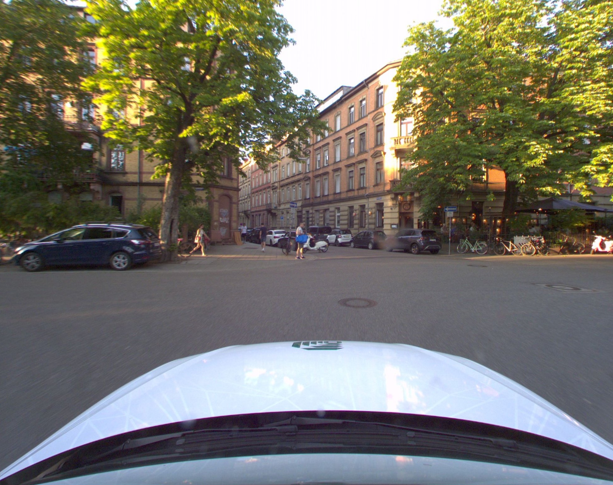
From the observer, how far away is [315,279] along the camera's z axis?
8765 mm

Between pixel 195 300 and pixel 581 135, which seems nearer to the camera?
pixel 195 300

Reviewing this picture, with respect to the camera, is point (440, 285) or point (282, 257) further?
point (282, 257)

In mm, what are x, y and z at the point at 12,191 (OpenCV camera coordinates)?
(-17500, -3009, 18339)

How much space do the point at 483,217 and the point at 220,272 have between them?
23.4m

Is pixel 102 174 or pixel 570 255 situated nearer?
pixel 570 255

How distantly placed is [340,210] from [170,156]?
2257 cm

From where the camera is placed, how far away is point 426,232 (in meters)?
18.5

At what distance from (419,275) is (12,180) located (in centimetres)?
2271

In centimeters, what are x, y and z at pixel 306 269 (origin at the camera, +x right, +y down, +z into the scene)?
(-1, 96, 1124)

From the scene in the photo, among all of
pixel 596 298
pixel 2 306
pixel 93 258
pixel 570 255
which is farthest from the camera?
pixel 570 255

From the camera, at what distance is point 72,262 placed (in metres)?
10.9

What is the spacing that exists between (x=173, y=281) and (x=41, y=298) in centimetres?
283

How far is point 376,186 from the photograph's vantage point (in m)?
27.3

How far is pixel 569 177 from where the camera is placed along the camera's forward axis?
13340 millimetres

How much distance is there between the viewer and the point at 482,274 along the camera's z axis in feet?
31.8

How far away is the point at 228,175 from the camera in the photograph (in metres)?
24.7

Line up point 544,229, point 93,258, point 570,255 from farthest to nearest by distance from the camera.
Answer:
1. point 544,229
2. point 570,255
3. point 93,258

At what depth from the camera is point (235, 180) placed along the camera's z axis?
25032 mm

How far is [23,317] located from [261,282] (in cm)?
470

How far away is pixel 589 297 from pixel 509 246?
12452mm

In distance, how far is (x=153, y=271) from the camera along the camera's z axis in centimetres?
1119

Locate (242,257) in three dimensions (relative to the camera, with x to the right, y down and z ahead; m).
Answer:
(-3.18, 0.74, 15.35)
